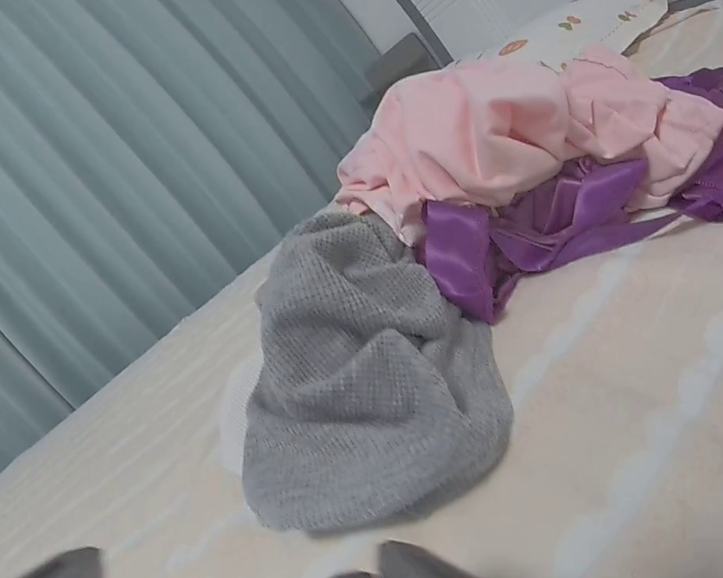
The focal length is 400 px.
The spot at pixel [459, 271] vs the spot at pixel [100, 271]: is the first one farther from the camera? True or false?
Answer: false
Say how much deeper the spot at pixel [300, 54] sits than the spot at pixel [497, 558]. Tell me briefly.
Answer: 124.0cm, approximately.
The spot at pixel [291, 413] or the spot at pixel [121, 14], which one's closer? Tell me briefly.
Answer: The spot at pixel [291, 413], it seems.
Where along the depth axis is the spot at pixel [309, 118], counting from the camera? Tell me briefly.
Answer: Approximately 140.7cm.
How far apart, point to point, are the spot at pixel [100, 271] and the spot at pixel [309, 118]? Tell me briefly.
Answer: approx 89.9cm
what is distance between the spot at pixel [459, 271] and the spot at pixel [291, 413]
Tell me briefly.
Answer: Roughly 12.6cm in a straight line.
